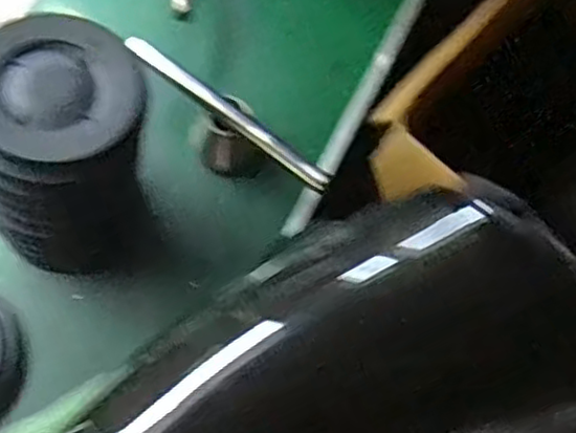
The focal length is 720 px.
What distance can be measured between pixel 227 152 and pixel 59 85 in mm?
224

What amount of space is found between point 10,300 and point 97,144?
8.42 inches

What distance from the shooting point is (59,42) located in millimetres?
465

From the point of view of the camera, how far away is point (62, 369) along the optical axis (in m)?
0.59

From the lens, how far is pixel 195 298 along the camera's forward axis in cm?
61.6

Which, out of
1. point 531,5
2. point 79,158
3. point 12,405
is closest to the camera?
point 79,158

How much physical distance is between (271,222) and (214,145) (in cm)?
8.7

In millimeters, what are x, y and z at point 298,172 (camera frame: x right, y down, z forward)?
(8, -36, 598)

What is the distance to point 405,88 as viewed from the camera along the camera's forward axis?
27.24 inches

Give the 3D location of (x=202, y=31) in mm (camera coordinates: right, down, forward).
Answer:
(-82, -176, 691)

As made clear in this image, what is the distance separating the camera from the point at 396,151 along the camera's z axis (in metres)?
0.67

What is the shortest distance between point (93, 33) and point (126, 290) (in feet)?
0.75

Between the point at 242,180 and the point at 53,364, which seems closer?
the point at 53,364

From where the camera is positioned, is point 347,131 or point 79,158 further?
point 347,131

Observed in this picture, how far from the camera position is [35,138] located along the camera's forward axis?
0.43 meters

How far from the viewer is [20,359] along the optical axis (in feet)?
1.90

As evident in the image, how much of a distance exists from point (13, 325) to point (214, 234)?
185 millimetres

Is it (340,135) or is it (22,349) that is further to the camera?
(340,135)

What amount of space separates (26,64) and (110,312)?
9.27 inches

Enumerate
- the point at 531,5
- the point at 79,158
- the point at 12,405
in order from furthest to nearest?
the point at 531,5, the point at 12,405, the point at 79,158

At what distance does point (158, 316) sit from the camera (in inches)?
23.98

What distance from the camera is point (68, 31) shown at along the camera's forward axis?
46.9 centimetres

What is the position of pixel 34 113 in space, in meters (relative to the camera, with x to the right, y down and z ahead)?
(-0.158, -0.064, 0.440)
